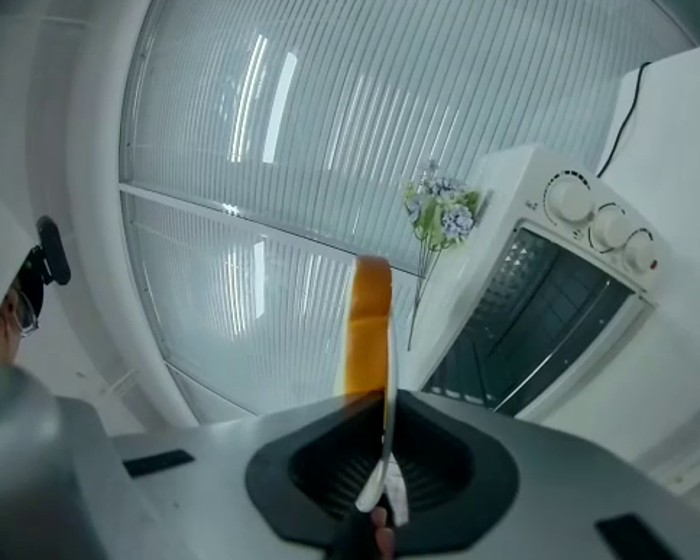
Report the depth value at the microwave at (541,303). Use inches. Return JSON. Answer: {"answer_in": 12.2}
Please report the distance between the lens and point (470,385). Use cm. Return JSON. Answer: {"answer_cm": 35.0}
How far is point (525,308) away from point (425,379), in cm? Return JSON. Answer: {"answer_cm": 27.9}
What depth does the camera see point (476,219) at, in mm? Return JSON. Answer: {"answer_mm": 223}
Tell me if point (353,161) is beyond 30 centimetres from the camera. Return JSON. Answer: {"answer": true}
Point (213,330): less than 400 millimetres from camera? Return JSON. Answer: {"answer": false}
